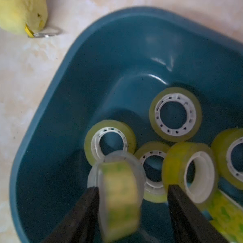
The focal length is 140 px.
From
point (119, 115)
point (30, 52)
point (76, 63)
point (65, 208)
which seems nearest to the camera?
point (76, 63)

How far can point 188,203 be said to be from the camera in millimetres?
74

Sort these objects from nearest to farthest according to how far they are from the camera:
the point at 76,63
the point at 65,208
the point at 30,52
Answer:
the point at 76,63 < the point at 65,208 < the point at 30,52

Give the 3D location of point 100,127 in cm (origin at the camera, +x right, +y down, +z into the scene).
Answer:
(-1.9, 0.5, 13.4)

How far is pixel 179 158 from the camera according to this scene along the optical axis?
99 millimetres

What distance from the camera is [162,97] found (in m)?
0.125

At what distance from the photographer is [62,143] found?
12.2cm

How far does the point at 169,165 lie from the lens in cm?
10.3

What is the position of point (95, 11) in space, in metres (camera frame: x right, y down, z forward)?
(-0.031, -0.122, 0.164)

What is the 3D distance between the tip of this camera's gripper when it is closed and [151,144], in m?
0.047

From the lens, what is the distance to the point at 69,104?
11.2 centimetres

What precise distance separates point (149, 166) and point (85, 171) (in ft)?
0.224

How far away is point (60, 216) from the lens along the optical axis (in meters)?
0.111

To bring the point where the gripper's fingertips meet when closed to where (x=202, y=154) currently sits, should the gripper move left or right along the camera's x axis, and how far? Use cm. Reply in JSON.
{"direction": "right", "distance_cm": 5.6}

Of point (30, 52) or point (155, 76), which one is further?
point (30, 52)

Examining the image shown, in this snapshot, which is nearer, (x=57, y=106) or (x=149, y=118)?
(x=57, y=106)

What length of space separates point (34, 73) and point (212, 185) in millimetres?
220

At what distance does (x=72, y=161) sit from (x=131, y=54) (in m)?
0.110

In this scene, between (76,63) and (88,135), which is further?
(88,135)

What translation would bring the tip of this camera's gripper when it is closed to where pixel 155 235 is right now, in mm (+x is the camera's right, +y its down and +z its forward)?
(27, 57, 41)

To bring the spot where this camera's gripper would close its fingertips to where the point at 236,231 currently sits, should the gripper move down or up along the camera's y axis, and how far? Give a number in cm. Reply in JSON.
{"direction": "down", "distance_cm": 2.0}

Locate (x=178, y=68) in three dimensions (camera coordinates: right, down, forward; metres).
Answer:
(0.047, -0.041, 0.109)

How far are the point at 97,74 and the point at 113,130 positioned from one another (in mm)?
50

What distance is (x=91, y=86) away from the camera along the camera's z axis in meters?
0.123

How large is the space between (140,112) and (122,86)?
0.106 feet

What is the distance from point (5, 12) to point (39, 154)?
13.3 centimetres

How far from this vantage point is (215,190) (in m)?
0.102
